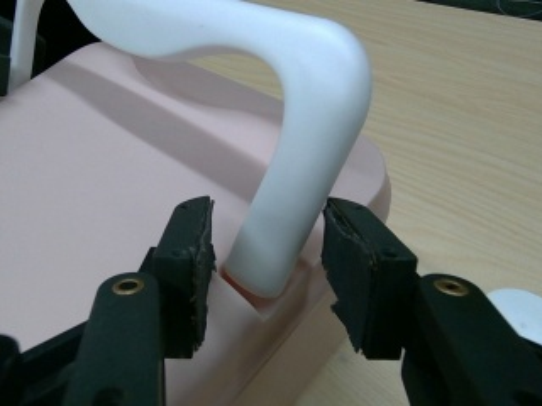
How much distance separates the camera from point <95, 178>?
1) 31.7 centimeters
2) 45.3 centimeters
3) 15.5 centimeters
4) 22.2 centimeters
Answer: 3)
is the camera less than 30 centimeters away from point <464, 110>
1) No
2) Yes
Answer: 1)
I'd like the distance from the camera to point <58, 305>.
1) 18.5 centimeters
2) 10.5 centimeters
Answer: 2)
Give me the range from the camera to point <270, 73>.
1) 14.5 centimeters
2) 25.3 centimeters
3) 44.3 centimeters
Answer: 3)
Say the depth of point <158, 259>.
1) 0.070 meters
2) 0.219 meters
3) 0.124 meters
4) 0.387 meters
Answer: 1)
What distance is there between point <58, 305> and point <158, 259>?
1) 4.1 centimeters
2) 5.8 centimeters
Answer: 2)
